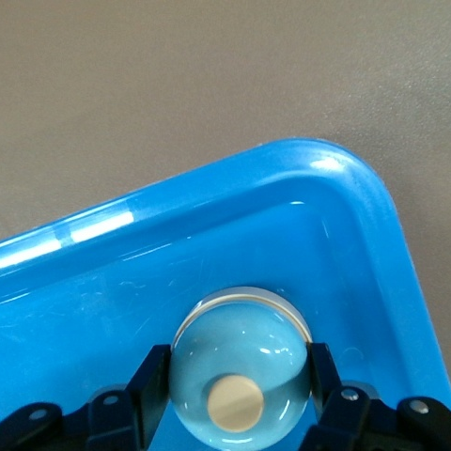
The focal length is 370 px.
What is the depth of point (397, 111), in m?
0.158
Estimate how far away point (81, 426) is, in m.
0.106
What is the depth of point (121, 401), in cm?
11.1
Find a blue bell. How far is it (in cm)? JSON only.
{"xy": [241, 362], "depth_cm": 13.0}
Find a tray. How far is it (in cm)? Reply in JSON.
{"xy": [374, 243], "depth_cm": 13.3}
